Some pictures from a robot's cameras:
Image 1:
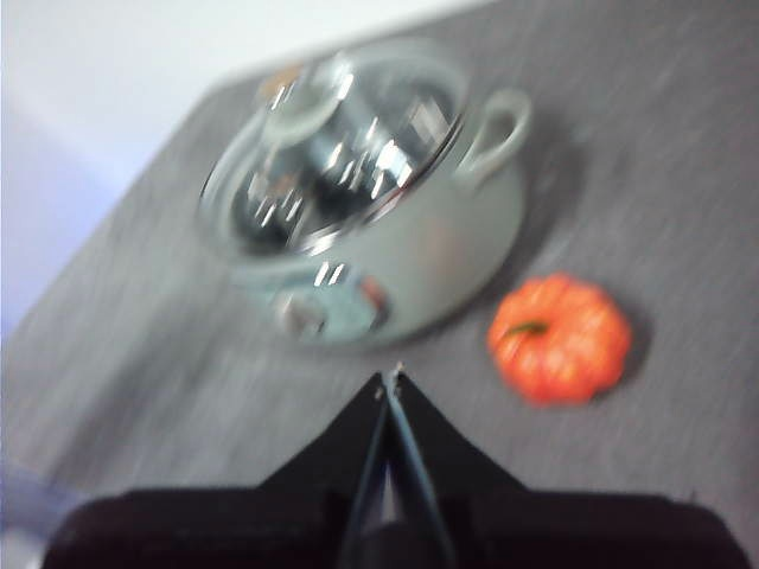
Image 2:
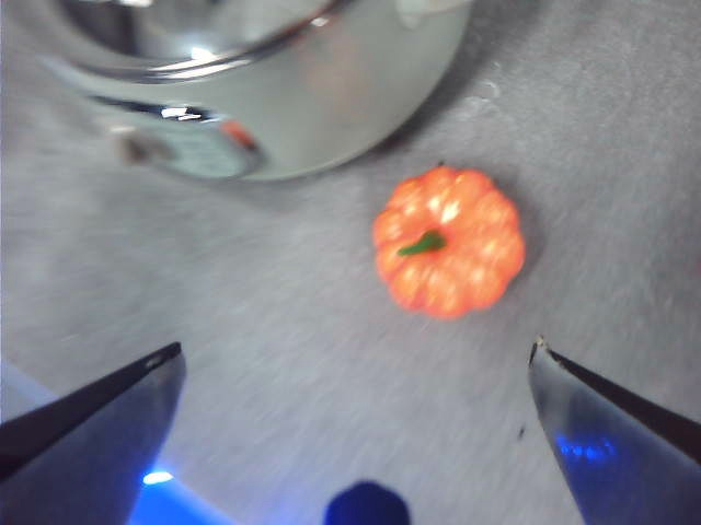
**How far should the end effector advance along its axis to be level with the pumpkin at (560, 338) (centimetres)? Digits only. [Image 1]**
16.8

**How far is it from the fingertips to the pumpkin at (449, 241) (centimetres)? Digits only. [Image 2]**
13.6

